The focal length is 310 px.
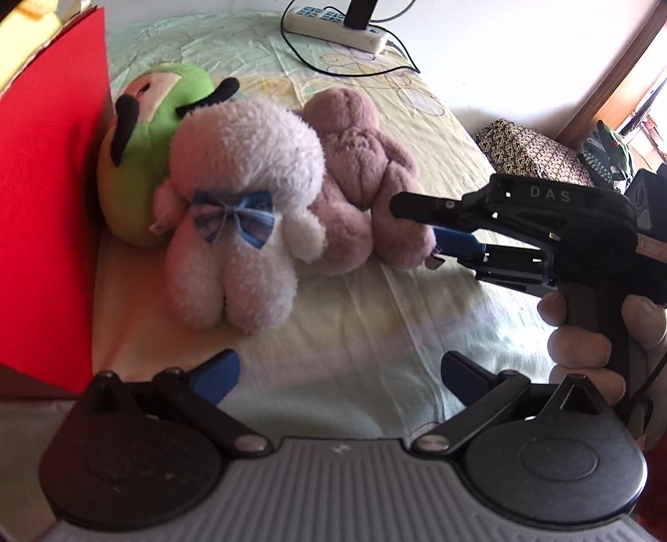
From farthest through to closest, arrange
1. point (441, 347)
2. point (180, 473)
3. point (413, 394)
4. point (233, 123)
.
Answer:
point (441, 347), point (413, 394), point (233, 123), point (180, 473)

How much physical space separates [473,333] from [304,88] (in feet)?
0.94

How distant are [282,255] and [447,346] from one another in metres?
0.12

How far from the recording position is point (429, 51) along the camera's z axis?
0.58 meters

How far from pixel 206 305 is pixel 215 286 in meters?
0.01

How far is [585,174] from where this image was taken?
82.1 cm

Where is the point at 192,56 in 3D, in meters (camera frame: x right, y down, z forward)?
(-0.188, -0.273, 0.279)

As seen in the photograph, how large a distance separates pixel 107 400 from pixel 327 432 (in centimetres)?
10.5

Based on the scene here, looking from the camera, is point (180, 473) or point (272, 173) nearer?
point (180, 473)

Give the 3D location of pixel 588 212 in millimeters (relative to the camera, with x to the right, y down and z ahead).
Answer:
(109, -28, 104)

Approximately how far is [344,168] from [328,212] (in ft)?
0.14

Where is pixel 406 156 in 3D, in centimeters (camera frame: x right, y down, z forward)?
(4.5, -8.7, 21.0)

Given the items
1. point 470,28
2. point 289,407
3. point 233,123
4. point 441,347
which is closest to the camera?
point 233,123

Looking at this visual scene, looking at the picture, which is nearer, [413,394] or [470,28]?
[413,394]

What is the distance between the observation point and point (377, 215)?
191mm

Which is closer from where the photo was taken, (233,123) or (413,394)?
(233,123)

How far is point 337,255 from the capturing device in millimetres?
166

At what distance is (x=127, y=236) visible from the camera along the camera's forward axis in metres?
0.14

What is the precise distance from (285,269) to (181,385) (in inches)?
3.10

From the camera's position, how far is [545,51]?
57.2 cm

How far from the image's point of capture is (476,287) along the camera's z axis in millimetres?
219

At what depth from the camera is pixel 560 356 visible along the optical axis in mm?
133

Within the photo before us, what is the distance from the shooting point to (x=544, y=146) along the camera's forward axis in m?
0.77
